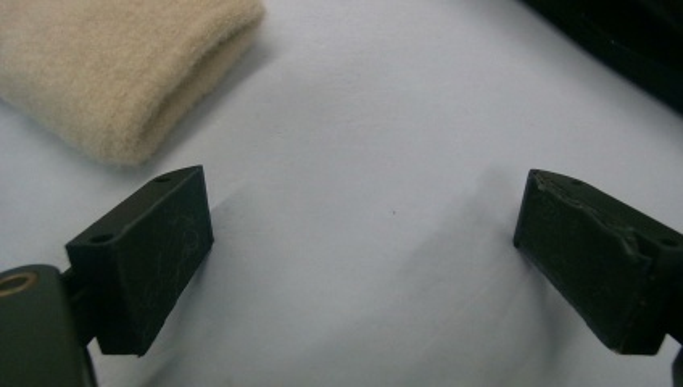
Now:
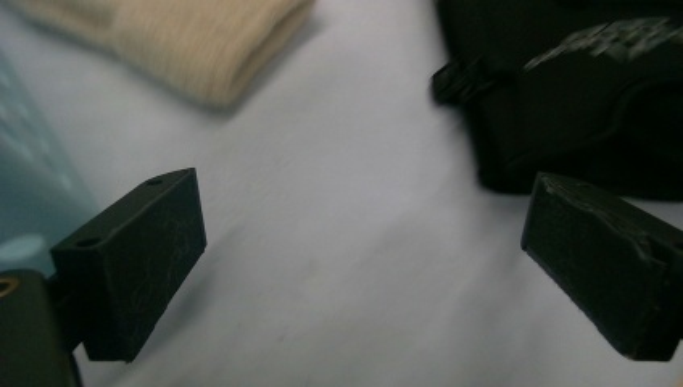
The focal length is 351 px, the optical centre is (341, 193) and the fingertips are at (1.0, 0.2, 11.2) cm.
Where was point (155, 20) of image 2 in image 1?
[43, 59]
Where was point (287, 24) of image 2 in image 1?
[216, 60]
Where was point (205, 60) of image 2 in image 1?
[100, 114]
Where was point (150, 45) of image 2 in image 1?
[36, 94]
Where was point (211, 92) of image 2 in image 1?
[111, 154]
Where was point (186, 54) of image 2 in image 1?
[77, 106]
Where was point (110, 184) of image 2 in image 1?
out of view
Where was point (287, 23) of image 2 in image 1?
[216, 58]
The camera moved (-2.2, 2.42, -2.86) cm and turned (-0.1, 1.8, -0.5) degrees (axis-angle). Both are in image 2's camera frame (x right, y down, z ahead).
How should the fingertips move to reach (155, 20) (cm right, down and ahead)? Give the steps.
In image 1: (43, 59)
Lens distortion: small
With the camera's turn undone = (43, 59) rotated by (0.1, -1.8, 0.5) degrees = (25, 52)
Shift in x = 25 - 155 = -130 px
Pixels from centre = 25 - 341 = -316 px
Depth = (focal length * move right - pixels from centre * move ahead) / shift = (351 * (-2.2) - (-316) * (-2.86)) / (-130) = (-772.2 - 903.76) / (-130) = -1675.96 / (-130) = 12.9 cm
Right of the camera ~ -6.9 cm
Down from the camera ~ -6.5 cm
Offset = (right, down, depth) - fingertips = (-6.9, -6.5, 12.9) - (1.0, 0.2, 11.2) = (-7.9, -6.7, 1.7) cm
Would closing now pinch that exact spot? no
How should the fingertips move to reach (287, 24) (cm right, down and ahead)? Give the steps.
In image 1: (216, 60)
Lens distortion: small
With the camera's turn undone = (216, 60) rotated by (0.1, -1.8, 0.5) degrees = (205, 57)
Shift in x = 205 - 287 = -82 px
Pixels from centre = 205 - 341 = -136 px
Depth = (focal length * move right - pixels from centre * move ahead) / shift = (351 * (-2.2) - (-136) * (-2.86)) / (-82) = (-772.2 - 388.96) / (-82) = -1161.16 / (-82) = 14.2 cm
Right of the camera = (x - centre x) * depth / focal length = (287 - 341) * 14.2 / 351 = -2.2 cm
Down from the camera = (y - centre y) * depth / focal length = (24 - 193) * 14.2 / 351 = -6.8 cm
Offset = (right, down, depth) - fingertips = (-2.2, -6.8, 14.2) - (1.0, 0.2, 11.2) = (-3.2, -7.0, 3.0) cm
Would closing now pinch that exact spot? no
